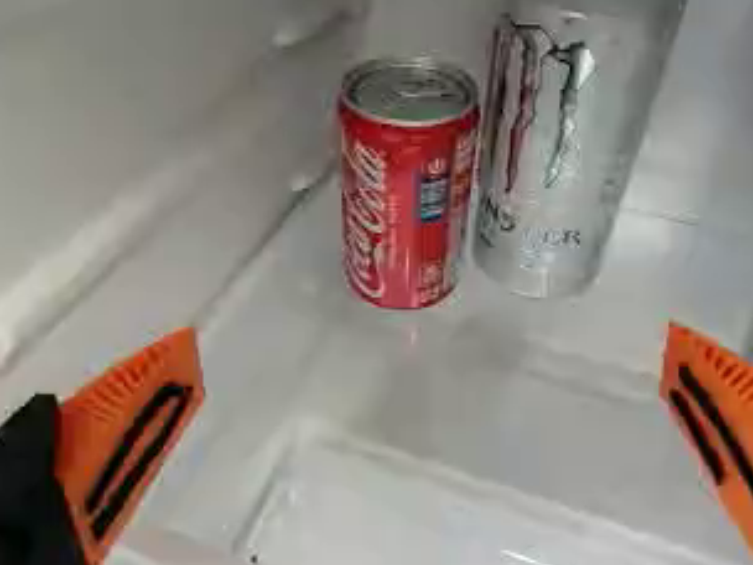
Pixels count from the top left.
<question>The red can located at 407,189: how wide?</question>
<answer>5.2 cm, roughly.</answer>
<question>Which is further into the scene, the silver can located at 583,117 or the shelf?</question>
<answer>The shelf is deeper.</answer>
<question>Actual length of the red can located at 407,189, please.</question>
<answer>10.6 cm or so.</answer>
